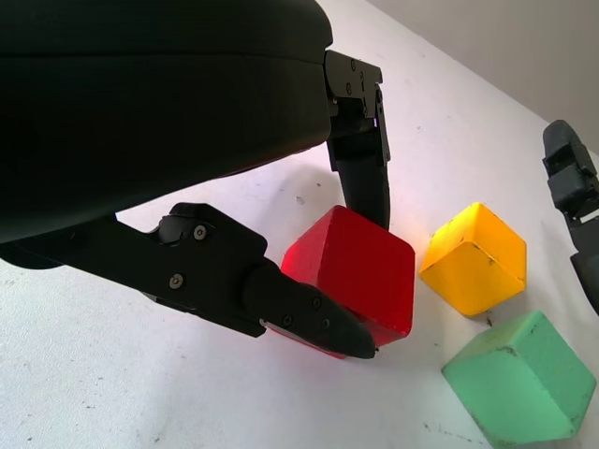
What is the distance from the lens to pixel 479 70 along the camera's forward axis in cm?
50.9

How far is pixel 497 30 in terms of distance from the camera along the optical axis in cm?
46.7

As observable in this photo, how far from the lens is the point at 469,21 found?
466 mm

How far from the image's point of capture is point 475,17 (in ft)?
1.513

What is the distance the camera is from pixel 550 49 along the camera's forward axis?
473mm

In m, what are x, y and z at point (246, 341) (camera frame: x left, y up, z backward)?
(0.024, -0.054, -0.165)

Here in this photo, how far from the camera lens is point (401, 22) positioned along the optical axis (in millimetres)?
496

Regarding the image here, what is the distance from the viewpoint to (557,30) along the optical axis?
45.6 centimetres

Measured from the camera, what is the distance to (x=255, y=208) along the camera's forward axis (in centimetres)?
20.7

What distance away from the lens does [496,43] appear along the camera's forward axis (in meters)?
0.478
